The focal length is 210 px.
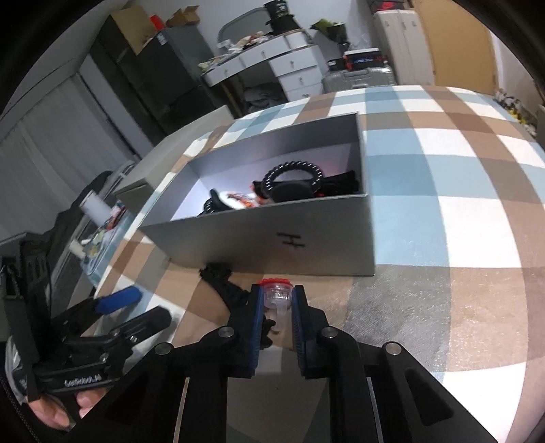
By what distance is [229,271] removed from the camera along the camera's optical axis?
0.537 feet

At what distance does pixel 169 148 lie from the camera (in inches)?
18.19

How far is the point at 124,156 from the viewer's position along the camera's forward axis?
8.075 ft

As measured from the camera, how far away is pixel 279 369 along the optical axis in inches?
4.10

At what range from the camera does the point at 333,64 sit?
1004mm

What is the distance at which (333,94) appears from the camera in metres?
0.366

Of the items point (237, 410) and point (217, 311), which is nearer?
point (237, 410)

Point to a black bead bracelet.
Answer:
(293, 174)

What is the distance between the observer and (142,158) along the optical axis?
8.299 ft

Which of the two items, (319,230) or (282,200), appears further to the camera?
(282,200)

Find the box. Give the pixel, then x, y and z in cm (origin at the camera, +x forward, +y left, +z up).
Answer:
(290,239), at (10.8, -0.6, -0.1)

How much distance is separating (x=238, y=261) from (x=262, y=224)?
5.4 centimetres

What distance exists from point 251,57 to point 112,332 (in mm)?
1765

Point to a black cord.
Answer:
[221,283]

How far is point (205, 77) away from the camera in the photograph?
1393mm

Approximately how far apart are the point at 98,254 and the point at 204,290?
87.1 cm

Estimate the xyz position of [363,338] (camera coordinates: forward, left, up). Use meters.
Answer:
(0.097, -0.046, -0.055)

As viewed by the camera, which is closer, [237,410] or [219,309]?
[237,410]

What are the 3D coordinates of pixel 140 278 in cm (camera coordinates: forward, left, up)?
(22.3, 17.6, -5.4)

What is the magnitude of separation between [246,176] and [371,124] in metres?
0.181
